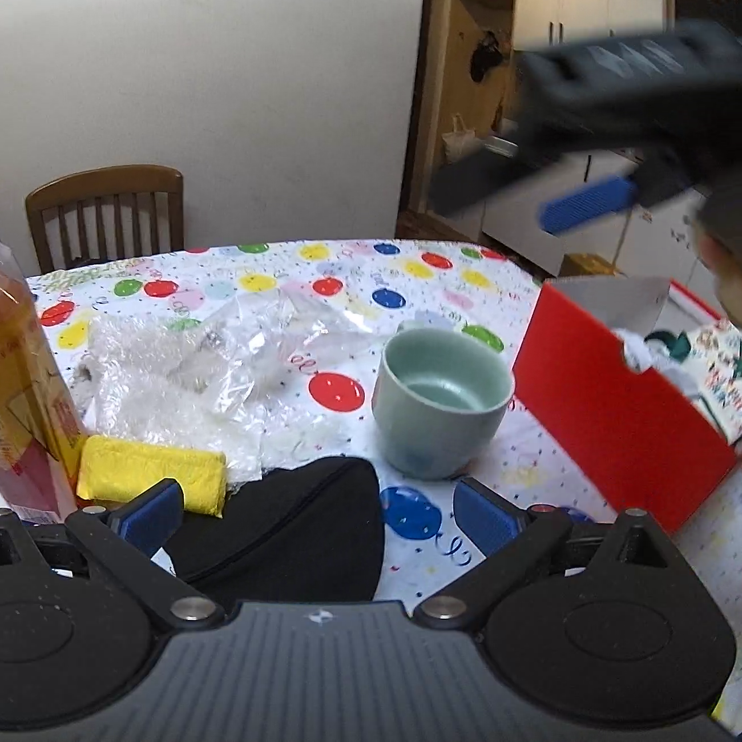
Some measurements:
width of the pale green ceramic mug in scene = 8.0 cm
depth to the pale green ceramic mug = 31.0 cm
